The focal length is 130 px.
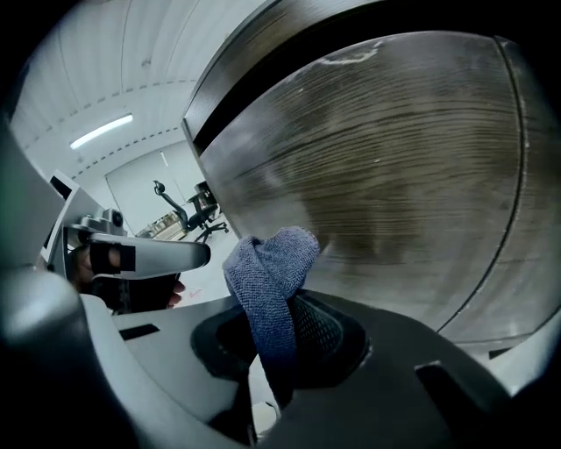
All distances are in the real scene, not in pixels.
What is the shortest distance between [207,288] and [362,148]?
120.2cm

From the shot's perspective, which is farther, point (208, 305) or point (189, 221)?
point (189, 221)

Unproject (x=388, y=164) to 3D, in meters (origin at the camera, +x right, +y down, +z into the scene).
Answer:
(0.077, -0.043, 0.075)

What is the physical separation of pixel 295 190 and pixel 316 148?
1.79 inches

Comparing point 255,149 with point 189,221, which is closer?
point 255,149

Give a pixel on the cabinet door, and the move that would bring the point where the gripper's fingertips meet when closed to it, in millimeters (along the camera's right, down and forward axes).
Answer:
(394, 176), offset (90, -88, -30)

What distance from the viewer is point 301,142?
0.334 feet

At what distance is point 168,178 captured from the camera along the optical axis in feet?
9.684

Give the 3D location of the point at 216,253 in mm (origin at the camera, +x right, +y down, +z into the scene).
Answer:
(-736, 332, 1425)

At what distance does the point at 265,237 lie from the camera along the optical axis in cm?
20.9

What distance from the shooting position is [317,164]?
105mm

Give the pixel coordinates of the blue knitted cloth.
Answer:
[267, 273]

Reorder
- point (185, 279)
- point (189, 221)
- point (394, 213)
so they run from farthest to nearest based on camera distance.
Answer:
point (189, 221), point (185, 279), point (394, 213)

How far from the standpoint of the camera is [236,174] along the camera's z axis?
166 mm

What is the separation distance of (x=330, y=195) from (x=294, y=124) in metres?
0.068

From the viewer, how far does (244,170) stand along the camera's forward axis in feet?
0.503

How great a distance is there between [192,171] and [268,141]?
4489 millimetres

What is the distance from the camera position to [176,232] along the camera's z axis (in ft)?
9.750

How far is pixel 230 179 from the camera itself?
176 millimetres
